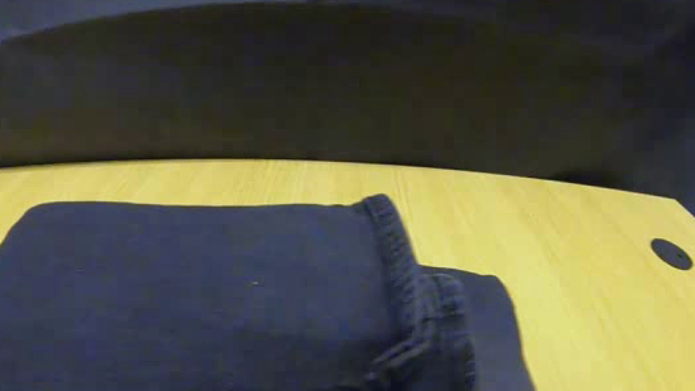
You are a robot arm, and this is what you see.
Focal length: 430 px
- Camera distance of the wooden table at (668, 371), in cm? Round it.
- 21 cm
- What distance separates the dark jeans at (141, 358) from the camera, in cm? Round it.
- 19 cm
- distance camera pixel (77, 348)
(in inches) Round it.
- 8 in
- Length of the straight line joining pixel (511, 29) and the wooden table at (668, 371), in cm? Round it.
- 34 cm
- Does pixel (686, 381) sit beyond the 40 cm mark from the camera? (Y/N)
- N
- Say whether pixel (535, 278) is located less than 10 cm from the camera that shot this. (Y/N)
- N
